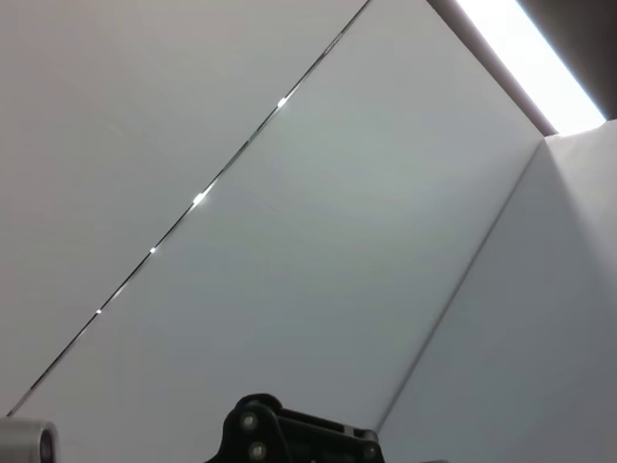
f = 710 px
The range from the camera to point x=503, y=43 is 2.465 m.
distance from point x=142, y=291 to point x=503, y=43 is roughly 2.025 m
The distance from the camera to point x=519, y=120 is 1.103 m.
The straight-line distance between point x=581, y=342 and point x=176, y=116 is 0.511 m.
Between point x=174, y=22 and point x=519, y=120, the distance is 0.556 m.
